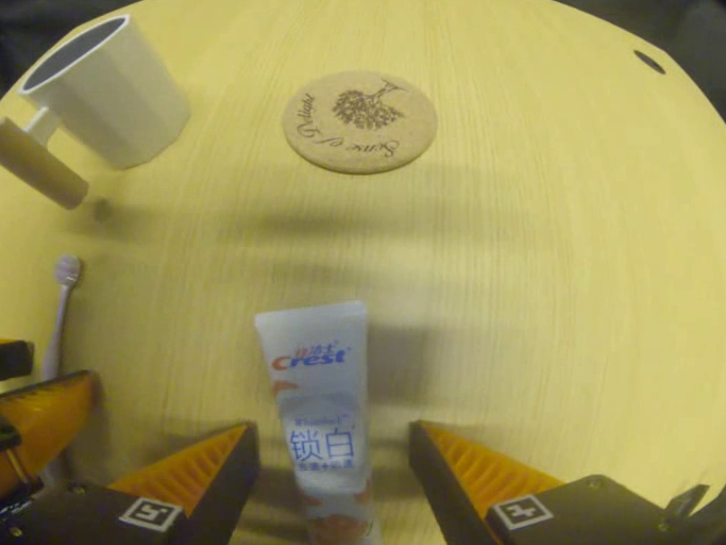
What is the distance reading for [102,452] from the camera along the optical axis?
0.412 ft

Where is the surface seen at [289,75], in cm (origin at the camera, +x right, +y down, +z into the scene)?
(-4.7, -15.3, 19.3)

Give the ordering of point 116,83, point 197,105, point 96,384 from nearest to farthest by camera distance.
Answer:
point 116,83
point 96,384
point 197,105

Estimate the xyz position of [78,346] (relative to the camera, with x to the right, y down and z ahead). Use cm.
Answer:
(-16.4, 4.8, 14.2)

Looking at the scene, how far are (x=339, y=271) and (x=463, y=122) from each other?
0.13 meters

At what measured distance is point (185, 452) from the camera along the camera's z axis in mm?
102

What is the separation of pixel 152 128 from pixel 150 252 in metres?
0.09

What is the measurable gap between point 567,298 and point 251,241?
161mm

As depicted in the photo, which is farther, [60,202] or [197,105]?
[197,105]

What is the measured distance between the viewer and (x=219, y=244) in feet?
0.52

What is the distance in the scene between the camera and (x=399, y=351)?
14.5 centimetres

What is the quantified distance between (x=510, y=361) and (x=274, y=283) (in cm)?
11.7

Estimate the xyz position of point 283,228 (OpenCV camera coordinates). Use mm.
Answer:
(-38, -24, 161)

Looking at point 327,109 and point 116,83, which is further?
point 327,109

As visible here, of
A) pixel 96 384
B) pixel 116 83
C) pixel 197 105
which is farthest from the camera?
pixel 197 105

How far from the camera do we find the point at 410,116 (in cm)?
17.8

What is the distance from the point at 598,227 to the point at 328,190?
15.5cm

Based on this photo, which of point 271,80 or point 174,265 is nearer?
point 174,265

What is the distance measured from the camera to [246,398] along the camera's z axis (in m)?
0.14

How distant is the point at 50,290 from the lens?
5.91 inches

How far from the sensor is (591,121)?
18.7 centimetres

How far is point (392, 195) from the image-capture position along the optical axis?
0.547ft

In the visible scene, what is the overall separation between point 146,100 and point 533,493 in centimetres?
25.9
